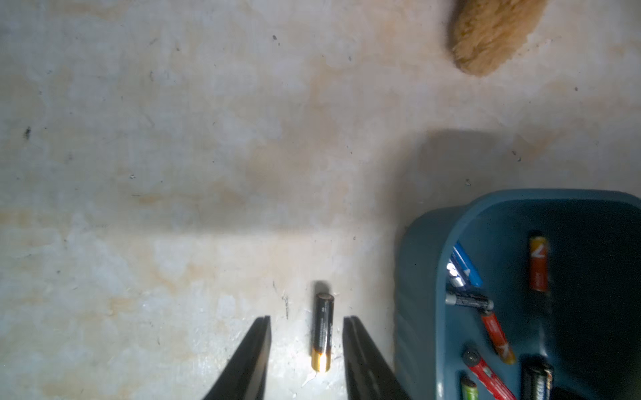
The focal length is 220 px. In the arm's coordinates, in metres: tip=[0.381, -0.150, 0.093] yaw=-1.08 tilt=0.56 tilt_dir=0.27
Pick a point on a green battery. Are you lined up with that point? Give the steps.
Green battery: at (468, 386)
Spot straight below the gripper: (298, 279)
Offset right in the picture ≈ 0.136 m
Offset up in the picture ≈ -0.082 m
Picture right, in the arm's axes = (cos(yaw), sin(yaw)) = (cos(-1.08), sin(-1.08)) = (0.471, -0.882)
Picture up, in the arm's axes = (-sin(yaw), cos(yaw)) = (0.882, 0.471)
Move = offset right × picture right + offset up × picture up = 0.136 × (0.471, -0.882) + (-0.082) × (0.882, 0.471) = (-0.008, -0.159) m
New position = tip + move = (0.381, -0.150) + (-0.008, -0.159) = (0.373, -0.309) m
Distance to move = √((-0.008)² + (-0.159)²) = 0.159 m
Lined up (within 0.02 m)? 0.159 ≥ 0.02, so no
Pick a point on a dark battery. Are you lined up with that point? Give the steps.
Dark battery: at (324, 309)
Spot straight below the gripper: (298, 279)
Offset right in the picture ≈ 0.018 m
Offset up in the picture ≈ -0.017 m
Picture right, in the arm's axes = (cos(yaw), sin(yaw)) = (cos(-1.08), sin(-1.08)) = (0.471, -0.882)
Picture up, in the arm's axes = (-sin(yaw), cos(yaw)) = (0.882, 0.471)
Move = offset right × picture right + offset up × picture up = 0.018 × (0.471, -0.882) + (-0.017) × (0.882, 0.471) = (-0.007, -0.024) m
New position = tip + move = (0.381, -0.150) + (-0.007, -0.024) = (0.374, -0.174) m
Distance to move = √((-0.007)² + (-0.024)²) = 0.025 m
Lined up (within 0.02 m)? 0.025 ≥ 0.02, so no
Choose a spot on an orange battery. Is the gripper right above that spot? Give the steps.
Orange battery: at (499, 340)
Spot straight below the gripper: (298, 279)
Offset right in the picture ≈ 0.162 m
Offset up in the picture ≈ -0.048 m
Picture right, in the arm's axes = (cos(yaw), sin(yaw)) = (cos(-1.08), sin(-1.08)) = (0.471, -0.882)
Picture up, in the arm's axes = (-sin(yaw), cos(yaw)) = (0.882, 0.471)
Move = offset right × picture right + offset up × picture up = 0.162 × (0.471, -0.882) + (-0.048) × (0.882, 0.471) = (0.034, -0.165) m
New position = tip + move = (0.381, -0.150) + (0.034, -0.165) = (0.415, -0.315) m
Distance to move = √(0.034² + (-0.165)²) = 0.168 m
Lined up (within 0.02 m)? 0.168 ≥ 0.02, so no
